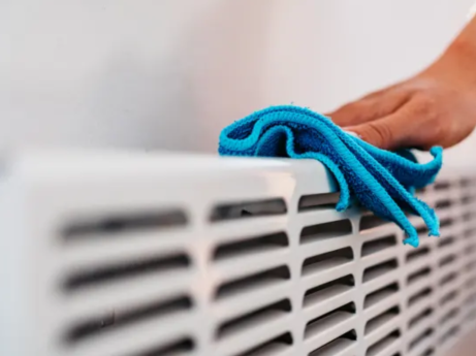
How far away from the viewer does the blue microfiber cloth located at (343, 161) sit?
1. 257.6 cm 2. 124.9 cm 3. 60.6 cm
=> 3
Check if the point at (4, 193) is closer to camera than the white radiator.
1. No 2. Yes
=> 2
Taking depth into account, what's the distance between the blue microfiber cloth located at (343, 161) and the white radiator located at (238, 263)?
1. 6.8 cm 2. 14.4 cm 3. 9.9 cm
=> 2
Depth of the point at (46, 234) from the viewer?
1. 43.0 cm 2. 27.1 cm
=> 1
